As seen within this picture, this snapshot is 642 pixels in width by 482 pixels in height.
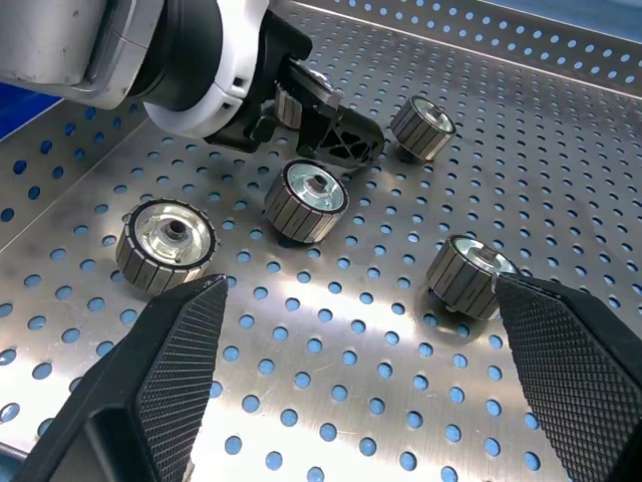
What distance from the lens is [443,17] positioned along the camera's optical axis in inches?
15.24

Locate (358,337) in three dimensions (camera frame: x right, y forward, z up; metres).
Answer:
(0.019, 0.178, -0.044)

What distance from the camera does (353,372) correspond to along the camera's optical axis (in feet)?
0.55

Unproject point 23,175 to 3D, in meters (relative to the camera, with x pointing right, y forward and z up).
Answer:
(-0.128, 0.171, 0.028)

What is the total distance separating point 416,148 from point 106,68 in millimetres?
187

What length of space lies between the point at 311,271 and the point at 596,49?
38.6cm

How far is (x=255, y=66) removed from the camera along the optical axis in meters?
0.16

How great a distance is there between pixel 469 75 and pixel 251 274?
0.983 feet

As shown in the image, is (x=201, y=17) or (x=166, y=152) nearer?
(x=201, y=17)

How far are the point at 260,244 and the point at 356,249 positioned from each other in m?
0.05

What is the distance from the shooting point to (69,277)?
0.557 feet

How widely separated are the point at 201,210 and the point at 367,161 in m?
0.10

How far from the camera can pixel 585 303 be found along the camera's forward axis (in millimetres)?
76

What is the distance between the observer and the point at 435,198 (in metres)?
0.25

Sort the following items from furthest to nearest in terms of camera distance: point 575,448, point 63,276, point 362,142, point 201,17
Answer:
1. point 362,142
2. point 63,276
3. point 201,17
4. point 575,448

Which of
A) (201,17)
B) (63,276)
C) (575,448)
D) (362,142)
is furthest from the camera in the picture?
(362,142)

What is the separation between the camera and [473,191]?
261 millimetres

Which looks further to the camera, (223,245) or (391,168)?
(391,168)

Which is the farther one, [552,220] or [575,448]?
[552,220]

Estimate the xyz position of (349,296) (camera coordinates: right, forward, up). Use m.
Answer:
(0.016, 0.191, -0.027)

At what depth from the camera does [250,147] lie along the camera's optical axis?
20.1cm

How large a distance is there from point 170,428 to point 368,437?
10.7 cm

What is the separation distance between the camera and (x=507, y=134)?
312mm
